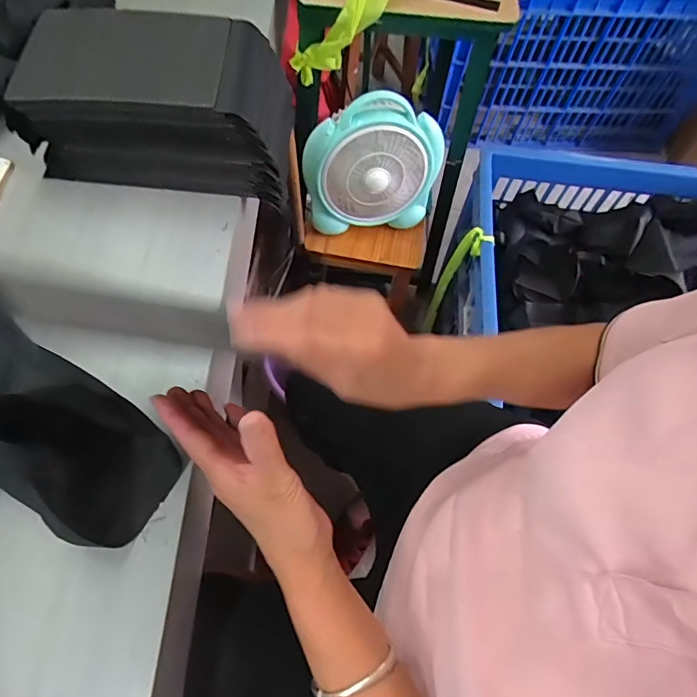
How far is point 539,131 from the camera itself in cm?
160.5

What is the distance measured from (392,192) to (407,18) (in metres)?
0.249

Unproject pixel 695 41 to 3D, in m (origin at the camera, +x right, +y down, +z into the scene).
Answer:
(0.904, -0.801, 1.340)

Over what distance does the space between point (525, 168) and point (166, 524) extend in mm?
931

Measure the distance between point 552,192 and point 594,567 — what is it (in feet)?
3.201

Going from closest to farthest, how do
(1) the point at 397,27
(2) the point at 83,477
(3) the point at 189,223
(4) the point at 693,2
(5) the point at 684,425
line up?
(5) the point at 684,425 < (2) the point at 83,477 < (3) the point at 189,223 < (1) the point at 397,27 < (4) the point at 693,2

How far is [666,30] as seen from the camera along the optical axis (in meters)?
1.332

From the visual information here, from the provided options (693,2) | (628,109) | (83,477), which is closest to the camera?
(83,477)

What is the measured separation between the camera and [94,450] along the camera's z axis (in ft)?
1.231

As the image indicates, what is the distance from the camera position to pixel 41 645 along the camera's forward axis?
38.9 cm

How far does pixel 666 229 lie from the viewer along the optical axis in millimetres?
976

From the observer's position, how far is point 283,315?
1.067ft

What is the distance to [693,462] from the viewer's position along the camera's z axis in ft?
0.736

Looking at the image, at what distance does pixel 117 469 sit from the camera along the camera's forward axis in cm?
38.9

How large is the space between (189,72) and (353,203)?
374mm

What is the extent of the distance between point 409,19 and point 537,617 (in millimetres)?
800

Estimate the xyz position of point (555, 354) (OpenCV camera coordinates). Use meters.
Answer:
(0.167, 0.006, 0.403)

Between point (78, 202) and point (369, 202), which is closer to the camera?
point (78, 202)

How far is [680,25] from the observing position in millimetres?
1317

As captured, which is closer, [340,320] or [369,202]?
[340,320]

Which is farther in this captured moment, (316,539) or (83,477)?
(83,477)

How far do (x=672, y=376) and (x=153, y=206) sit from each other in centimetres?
54.6

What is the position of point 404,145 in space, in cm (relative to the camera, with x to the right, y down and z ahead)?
(9.2, -34.0, 83.3)
